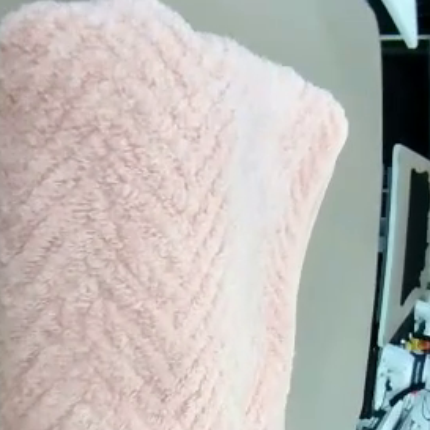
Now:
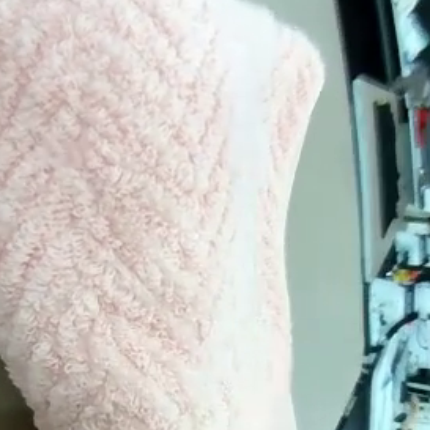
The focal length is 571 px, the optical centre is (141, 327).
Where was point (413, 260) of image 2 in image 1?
[429, 331]
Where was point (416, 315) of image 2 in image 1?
[422, 386]
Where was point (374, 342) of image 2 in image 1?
[377, 406]
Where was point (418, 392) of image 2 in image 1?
out of view
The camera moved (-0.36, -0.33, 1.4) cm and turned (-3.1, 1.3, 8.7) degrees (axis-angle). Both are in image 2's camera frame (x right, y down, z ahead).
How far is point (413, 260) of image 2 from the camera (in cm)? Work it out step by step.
Match in image 1: (429, 331)
Lens distortion: too large to triangulate
Depth ≈ 229.7 cm
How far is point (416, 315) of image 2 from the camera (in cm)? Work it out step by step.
Match in image 1: (422, 386)
Lens distortion: too large to triangulate
Depth ≈ 165.7 cm
